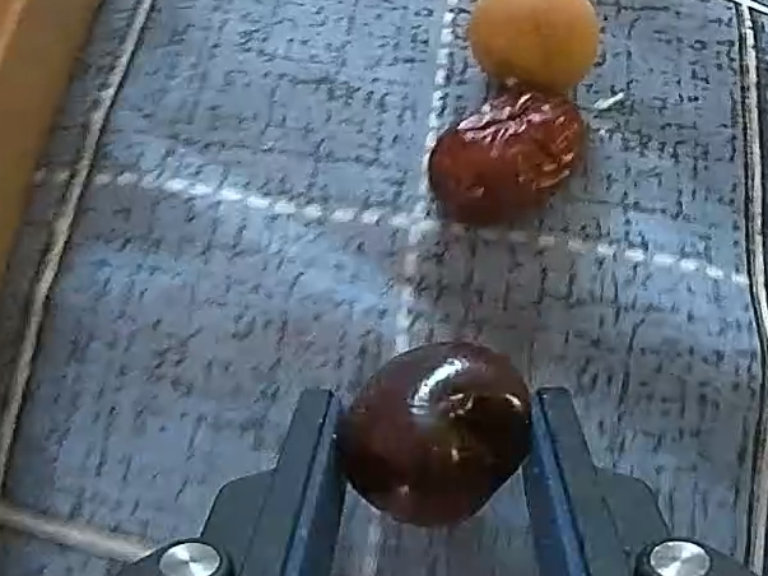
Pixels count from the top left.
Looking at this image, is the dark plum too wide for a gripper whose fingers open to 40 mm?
No

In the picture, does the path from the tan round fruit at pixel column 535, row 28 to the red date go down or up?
Down

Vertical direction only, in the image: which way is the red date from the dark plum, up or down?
Up

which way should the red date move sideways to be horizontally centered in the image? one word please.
Left

